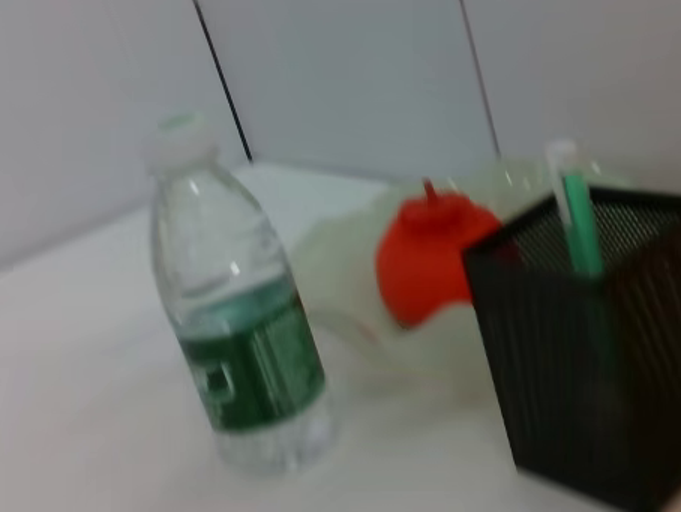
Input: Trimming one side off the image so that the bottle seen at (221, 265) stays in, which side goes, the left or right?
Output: right
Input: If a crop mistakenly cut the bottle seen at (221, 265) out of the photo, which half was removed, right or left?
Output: left
